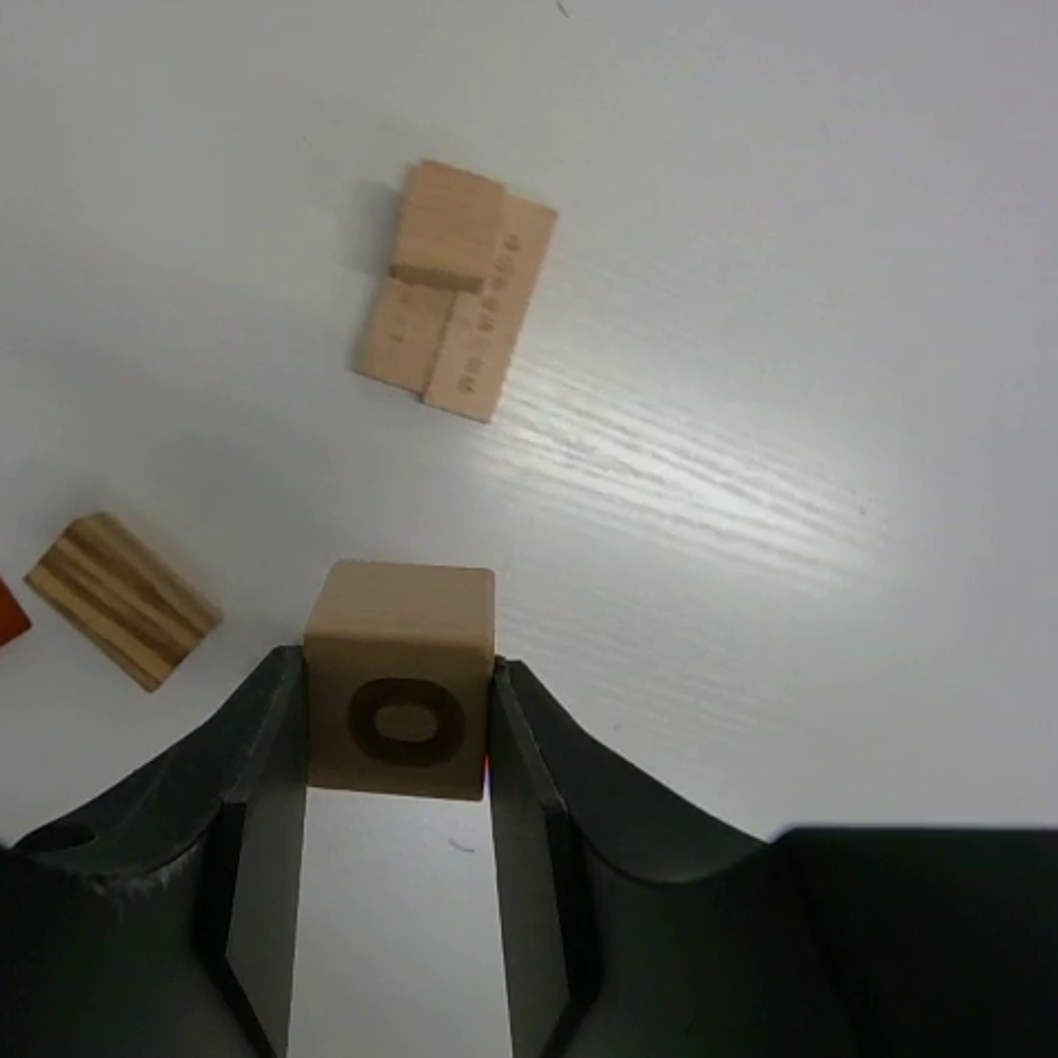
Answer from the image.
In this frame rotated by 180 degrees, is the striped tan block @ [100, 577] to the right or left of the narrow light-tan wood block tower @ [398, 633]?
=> Right
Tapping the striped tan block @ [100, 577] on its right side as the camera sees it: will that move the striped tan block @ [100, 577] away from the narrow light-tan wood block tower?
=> Yes
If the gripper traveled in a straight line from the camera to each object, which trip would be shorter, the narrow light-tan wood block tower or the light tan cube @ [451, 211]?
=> The narrow light-tan wood block tower
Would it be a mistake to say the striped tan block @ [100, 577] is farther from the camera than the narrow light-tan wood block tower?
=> No
